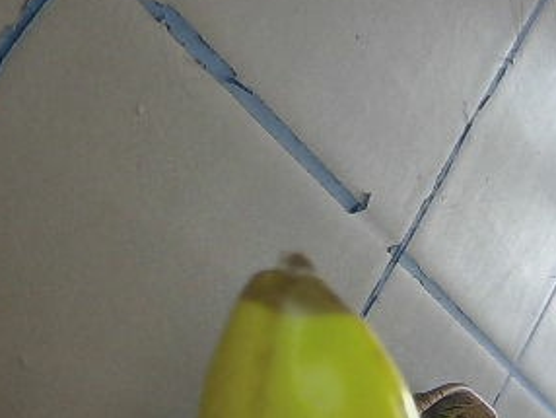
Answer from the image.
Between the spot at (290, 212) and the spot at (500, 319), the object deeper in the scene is the spot at (500, 319).
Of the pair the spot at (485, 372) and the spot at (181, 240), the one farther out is the spot at (485, 372).
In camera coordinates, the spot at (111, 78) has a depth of 38.9 centimeters.
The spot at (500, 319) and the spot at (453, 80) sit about 34.9 centimeters from each other.
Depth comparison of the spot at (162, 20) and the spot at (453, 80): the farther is the spot at (453, 80).
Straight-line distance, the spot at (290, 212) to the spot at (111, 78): 18.0 centimeters.
